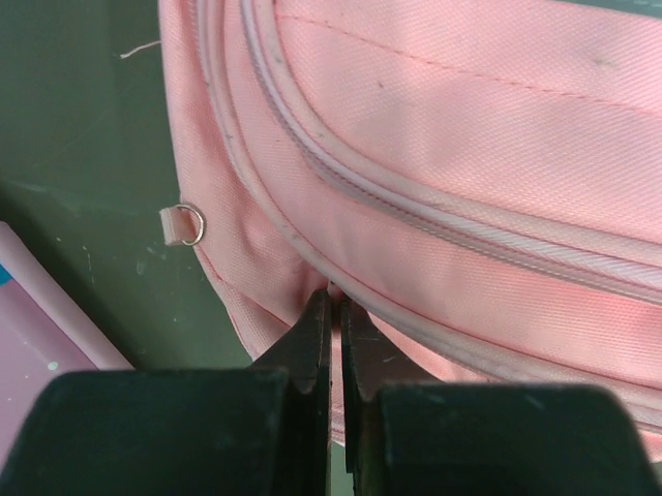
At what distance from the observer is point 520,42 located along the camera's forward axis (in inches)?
4.43

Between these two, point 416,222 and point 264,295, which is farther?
point 264,295

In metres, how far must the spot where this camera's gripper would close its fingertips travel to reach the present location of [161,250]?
0.10

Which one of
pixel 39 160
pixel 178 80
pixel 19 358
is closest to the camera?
pixel 178 80

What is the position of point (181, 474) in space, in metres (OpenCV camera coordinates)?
(-0.011, 0.017, 0.029)

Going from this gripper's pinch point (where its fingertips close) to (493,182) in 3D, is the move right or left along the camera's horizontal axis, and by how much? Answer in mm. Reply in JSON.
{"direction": "right", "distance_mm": 44}

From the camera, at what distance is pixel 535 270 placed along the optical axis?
0.390 feet

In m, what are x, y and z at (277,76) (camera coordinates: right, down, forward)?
(-0.018, -0.052, 0.121)

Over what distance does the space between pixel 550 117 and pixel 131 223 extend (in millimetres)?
184

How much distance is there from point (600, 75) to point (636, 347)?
8.1cm

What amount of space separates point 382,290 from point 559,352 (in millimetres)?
58

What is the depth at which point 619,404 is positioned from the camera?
0.03 meters

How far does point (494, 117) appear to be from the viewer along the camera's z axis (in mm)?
114

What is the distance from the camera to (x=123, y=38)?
0.19 m

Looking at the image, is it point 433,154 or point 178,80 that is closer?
point 433,154

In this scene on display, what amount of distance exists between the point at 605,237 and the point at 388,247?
0.204 ft

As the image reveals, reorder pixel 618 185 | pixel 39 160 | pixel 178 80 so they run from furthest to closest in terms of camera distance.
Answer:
1. pixel 39 160
2. pixel 178 80
3. pixel 618 185

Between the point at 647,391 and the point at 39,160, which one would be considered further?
the point at 39,160

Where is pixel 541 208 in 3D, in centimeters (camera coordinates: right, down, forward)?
(5.9, -1.2, 11.5)

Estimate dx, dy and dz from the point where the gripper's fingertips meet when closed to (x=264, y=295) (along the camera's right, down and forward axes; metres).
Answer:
(-0.028, -0.002, 0.000)

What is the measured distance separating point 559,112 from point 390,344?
0.08 meters

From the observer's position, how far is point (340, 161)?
0.12 meters

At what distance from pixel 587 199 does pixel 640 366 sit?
0.06 m

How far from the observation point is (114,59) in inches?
7.35

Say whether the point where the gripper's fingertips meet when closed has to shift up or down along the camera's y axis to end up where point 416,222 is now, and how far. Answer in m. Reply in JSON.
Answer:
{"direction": "up", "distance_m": 0.027}

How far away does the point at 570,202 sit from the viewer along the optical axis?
114 millimetres

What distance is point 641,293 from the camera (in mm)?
117
